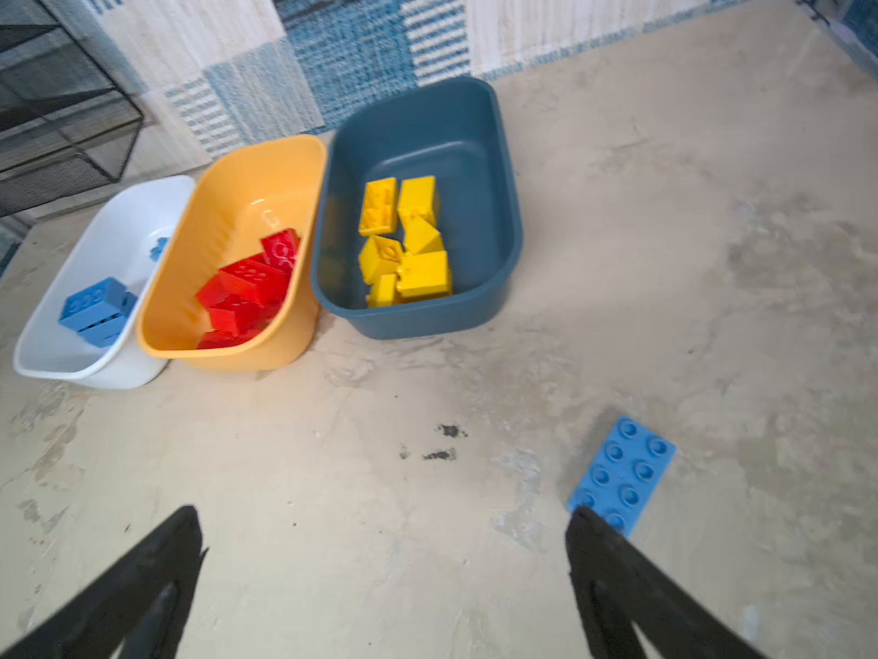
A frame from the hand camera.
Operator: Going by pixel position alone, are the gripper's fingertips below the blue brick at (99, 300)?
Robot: Yes.
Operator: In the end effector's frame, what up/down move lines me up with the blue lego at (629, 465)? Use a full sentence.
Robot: The up/down offset of the blue lego at (629, 465) from the tool axis, in the gripper frame, is 3.0 in down.
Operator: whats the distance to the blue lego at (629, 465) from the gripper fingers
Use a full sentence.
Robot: The distance from the fingertips to the blue lego at (629, 465) is 7.4 in.
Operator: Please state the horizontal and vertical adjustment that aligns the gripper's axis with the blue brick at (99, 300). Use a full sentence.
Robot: In gripper coordinates, pointing the fingers straight at the blue brick at (99, 300) calls for a shift of 11.2 in left and 2.4 in down.
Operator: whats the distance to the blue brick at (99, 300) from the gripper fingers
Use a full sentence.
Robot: The distance from the fingertips to the blue brick at (99, 300) is 16.2 in.
